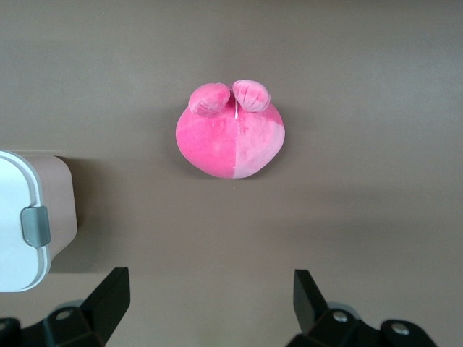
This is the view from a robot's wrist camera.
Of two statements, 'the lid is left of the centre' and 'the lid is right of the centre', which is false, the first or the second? The second
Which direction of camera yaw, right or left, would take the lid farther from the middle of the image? Right
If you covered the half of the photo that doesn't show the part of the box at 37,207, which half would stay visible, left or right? Left
